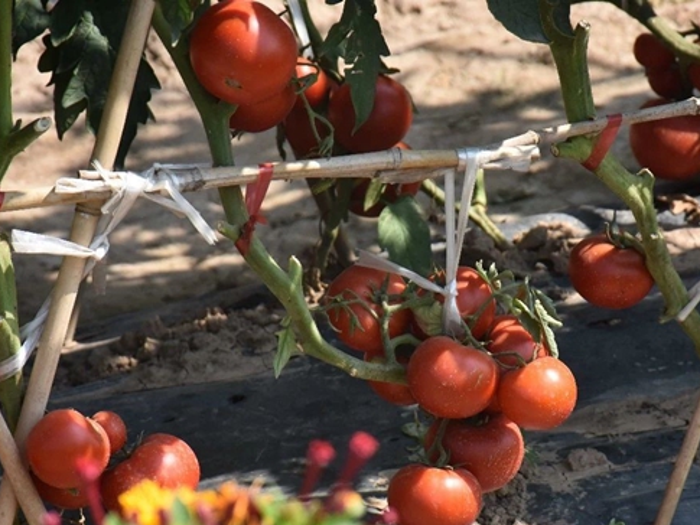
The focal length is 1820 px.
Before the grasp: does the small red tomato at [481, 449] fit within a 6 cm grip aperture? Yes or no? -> No.
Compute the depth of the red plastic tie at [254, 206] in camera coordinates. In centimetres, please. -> The camera is 135 cm from the red plastic tie at [254, 206].
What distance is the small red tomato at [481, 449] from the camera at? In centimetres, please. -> Approximately 140 cm.
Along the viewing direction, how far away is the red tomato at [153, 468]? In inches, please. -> The depth is 52 in.
